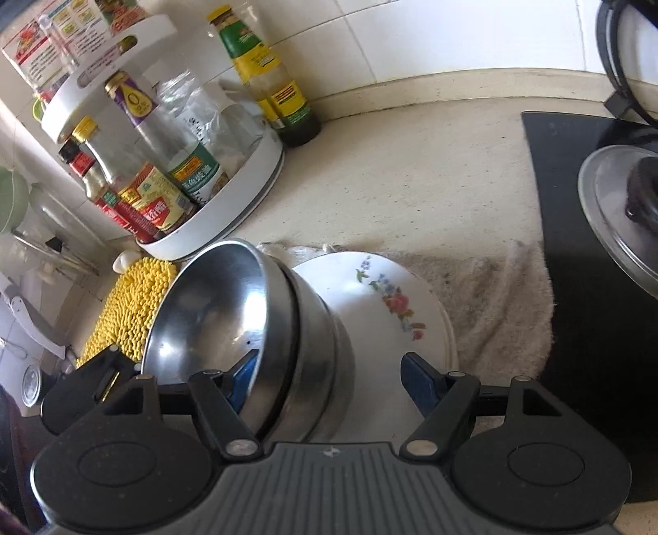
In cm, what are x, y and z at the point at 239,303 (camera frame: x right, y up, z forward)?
(-5.3, -1.1, 17.2)

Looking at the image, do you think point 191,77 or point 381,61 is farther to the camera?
point 381,61

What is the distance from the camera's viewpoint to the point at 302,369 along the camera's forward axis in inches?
4.31

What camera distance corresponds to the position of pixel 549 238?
0.201m

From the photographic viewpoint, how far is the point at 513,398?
0.071 metres

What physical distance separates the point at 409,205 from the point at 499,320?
152mm

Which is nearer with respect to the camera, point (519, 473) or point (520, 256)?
point (519, 473)

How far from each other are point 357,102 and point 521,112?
25.2cm

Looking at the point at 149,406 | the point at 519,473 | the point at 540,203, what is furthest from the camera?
the point at 540,203

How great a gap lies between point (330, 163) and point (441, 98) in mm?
197

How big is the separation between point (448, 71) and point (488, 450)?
46.4 centimetres

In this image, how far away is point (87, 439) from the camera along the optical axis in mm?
44

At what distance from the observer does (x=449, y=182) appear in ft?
0.937

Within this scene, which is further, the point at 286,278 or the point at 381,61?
the point at 381,61

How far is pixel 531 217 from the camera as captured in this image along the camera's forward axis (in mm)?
223

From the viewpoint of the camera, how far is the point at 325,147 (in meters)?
0.428

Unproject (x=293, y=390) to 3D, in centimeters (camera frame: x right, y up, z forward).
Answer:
(-1.4, -3.8, 10.7)

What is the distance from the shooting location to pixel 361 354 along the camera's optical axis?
193 millimetres

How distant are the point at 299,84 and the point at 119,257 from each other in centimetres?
45.1

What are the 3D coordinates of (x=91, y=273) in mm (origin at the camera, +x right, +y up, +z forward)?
(-509, 27, 511)

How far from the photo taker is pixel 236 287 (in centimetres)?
16.7

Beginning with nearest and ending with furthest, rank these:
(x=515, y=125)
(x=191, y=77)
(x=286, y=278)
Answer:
(x=286, y=278)
(x=515, y=125)
(x=191, y=77)

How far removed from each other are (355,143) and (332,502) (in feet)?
1.407
